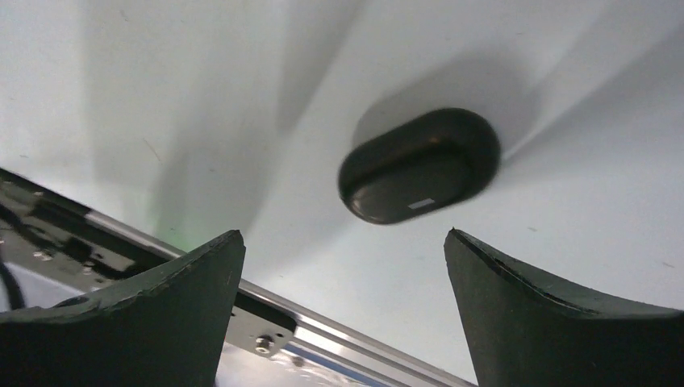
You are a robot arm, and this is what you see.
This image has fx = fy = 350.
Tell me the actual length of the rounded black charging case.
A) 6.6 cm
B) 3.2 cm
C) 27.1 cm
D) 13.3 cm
A)
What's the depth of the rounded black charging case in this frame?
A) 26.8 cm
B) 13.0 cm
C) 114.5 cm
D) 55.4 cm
B)
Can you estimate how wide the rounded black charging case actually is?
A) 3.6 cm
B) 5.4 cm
A)
